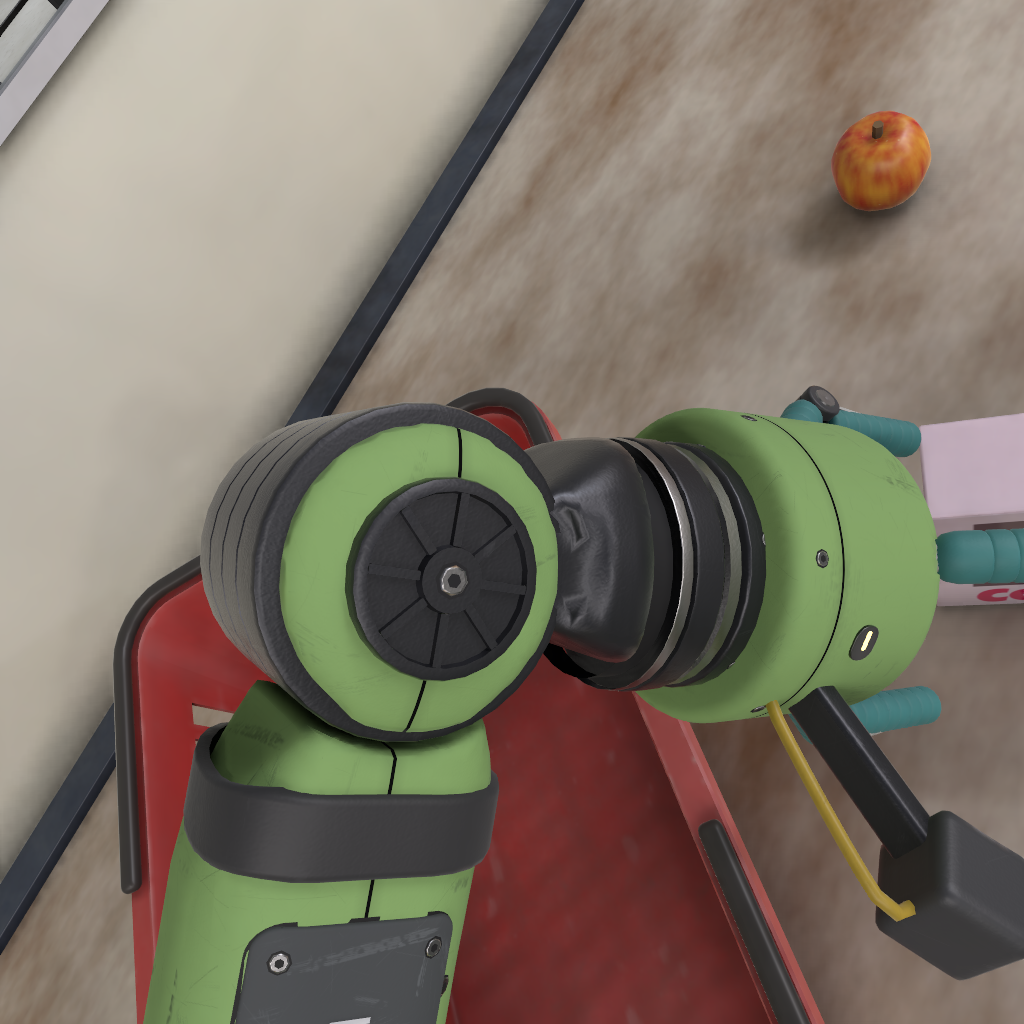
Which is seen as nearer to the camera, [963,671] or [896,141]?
[963,671]

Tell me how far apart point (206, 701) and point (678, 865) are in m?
0.32

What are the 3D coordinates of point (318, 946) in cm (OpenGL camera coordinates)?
(-3.5, -7.8, -15.2)

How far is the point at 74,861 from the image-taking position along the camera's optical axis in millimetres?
770

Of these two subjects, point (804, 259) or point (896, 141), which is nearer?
point (896, 141)

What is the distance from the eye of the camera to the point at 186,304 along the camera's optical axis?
0.79 metres

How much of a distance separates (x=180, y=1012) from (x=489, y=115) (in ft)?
3.12

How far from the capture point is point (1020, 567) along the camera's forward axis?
8.35 inches

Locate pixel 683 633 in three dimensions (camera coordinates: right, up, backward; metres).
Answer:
(0.038, -0.027, -0.188)

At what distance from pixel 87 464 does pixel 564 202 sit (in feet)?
1.70

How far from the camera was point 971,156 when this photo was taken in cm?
66.0

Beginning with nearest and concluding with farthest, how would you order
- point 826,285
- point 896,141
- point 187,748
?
point 187,748 → point 896,141 → point 826,285

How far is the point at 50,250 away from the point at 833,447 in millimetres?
682

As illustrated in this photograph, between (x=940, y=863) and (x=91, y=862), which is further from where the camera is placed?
(x=91, y=862)

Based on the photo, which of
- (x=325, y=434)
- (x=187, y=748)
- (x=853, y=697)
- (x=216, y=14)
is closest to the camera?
(x=325, y=434)

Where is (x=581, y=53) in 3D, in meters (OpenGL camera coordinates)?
(0.077, 0.507, -0.930)

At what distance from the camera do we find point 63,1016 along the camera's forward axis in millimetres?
705

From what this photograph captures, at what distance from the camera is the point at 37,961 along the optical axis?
741 mm

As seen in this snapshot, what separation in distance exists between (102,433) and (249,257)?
0.22m

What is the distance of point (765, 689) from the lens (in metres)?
0.20

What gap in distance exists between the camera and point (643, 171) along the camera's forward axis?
2.665 feet

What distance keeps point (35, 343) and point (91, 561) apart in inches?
8.23

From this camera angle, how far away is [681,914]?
1.721 feet
